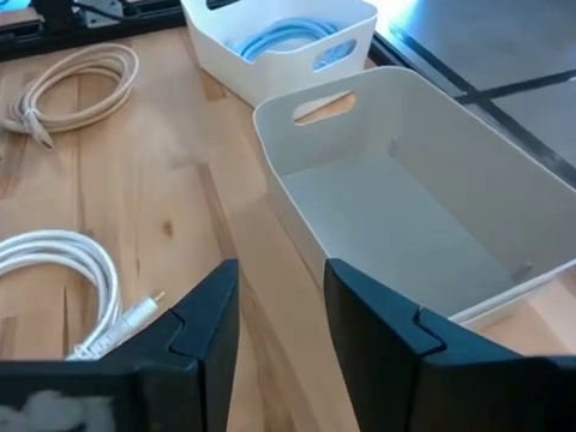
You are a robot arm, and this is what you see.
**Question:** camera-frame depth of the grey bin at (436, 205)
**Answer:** 325 millimeters.

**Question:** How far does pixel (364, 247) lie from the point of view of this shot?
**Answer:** Pixel (364, 247) sits about 300 millimeters away.

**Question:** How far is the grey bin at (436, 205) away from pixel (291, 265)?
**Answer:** Somewhere around 130 millimeters.

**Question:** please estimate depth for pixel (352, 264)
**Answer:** 290 millimeters from the camera.

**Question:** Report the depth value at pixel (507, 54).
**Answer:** Estimated at 2154 millimeters.

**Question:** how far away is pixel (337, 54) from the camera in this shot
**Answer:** About 373 millimeters.

